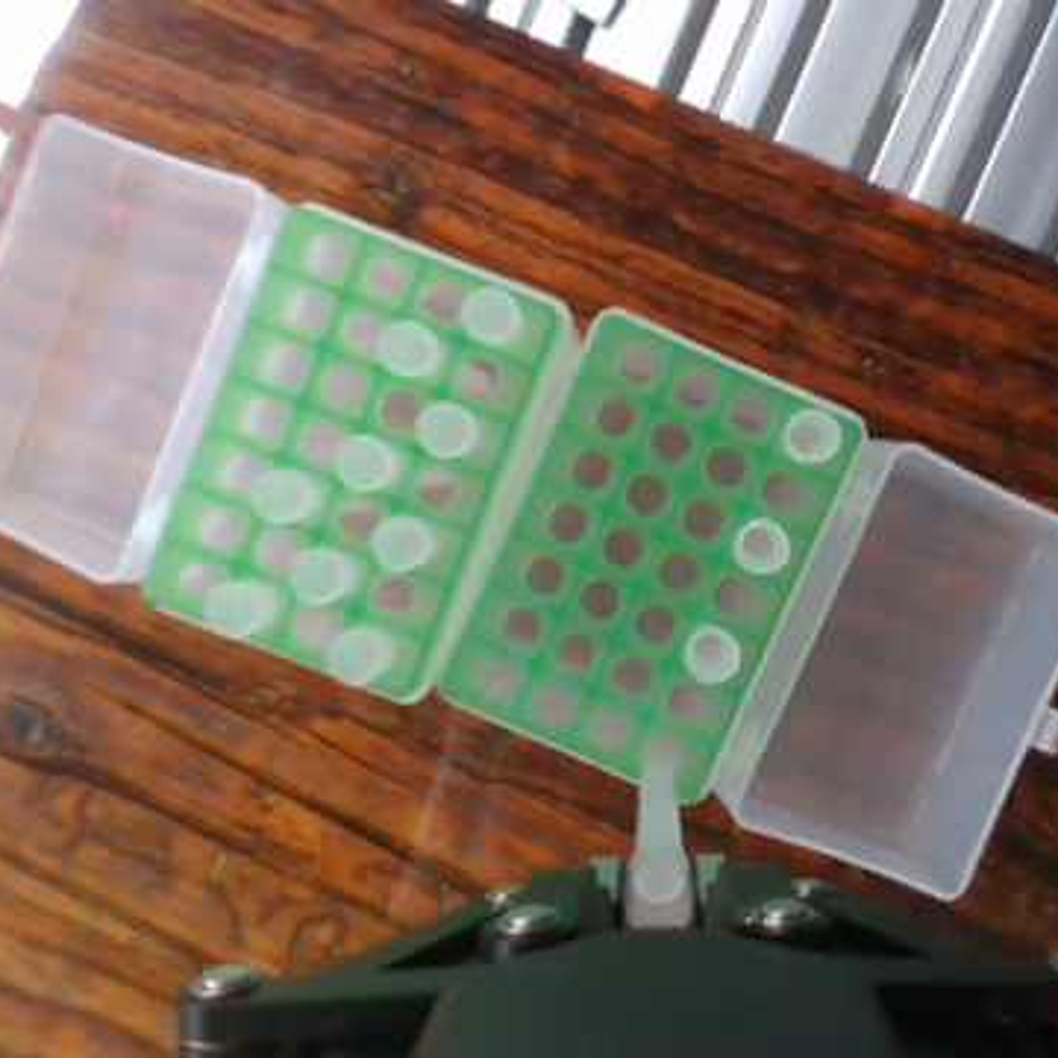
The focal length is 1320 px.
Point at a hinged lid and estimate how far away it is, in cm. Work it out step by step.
Location: (891, 721)
Opposite edges: (840, 856), (1007, 493)
Size in the image = √((1007 − 840)² + (856 − 493)²) = 400 px
True size ≈ 14.9 cm
Distance = focal length × true size / size in the image = 1320 × 14.9 / 400 = 49.2 cm
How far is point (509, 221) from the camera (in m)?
0.51
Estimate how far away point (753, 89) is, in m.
0.51
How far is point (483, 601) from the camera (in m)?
0.38
